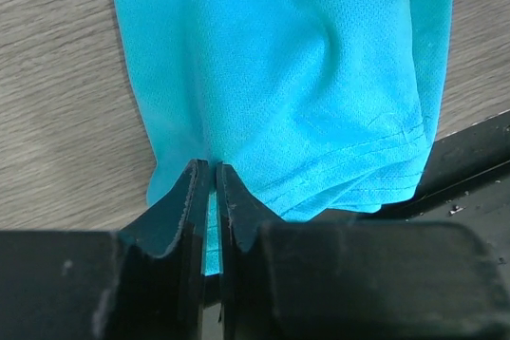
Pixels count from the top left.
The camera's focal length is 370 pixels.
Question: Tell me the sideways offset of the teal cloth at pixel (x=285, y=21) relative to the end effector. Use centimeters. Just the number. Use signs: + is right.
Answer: 3.1

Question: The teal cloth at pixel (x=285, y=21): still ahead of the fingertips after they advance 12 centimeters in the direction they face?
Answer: No

